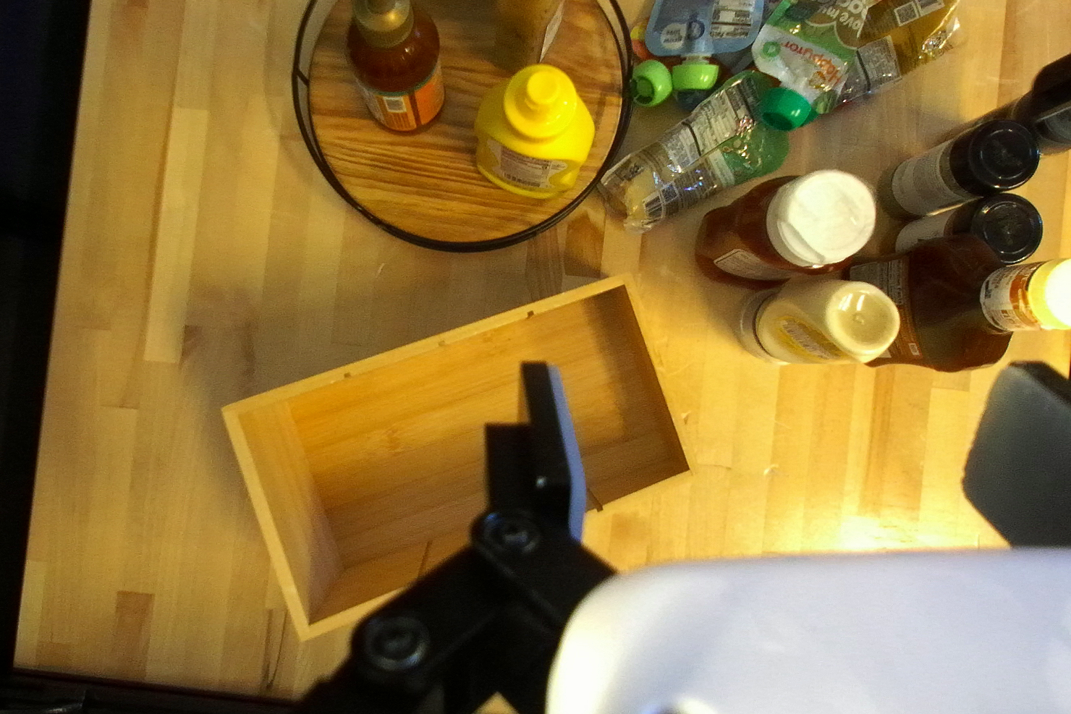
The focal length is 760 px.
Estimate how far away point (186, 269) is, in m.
0.579
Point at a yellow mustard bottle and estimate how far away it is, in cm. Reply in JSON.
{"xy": [536, 136], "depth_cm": 41.5}
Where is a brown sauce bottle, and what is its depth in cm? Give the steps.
Location: (398, 69)
Edges: (353, 66), (438, 34)
Apparent size = √((438 - 353)² + (66 - 34)²) = 91 px
Actual size ≈ 5.3 cm
Distance = focal length × actual size / apparent size = 760 × 5.3 / 91 = 44.3 cm
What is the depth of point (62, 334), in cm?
58.0
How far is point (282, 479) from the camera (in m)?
0.489
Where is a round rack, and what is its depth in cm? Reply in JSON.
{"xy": [356, 194], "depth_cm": 55.5}
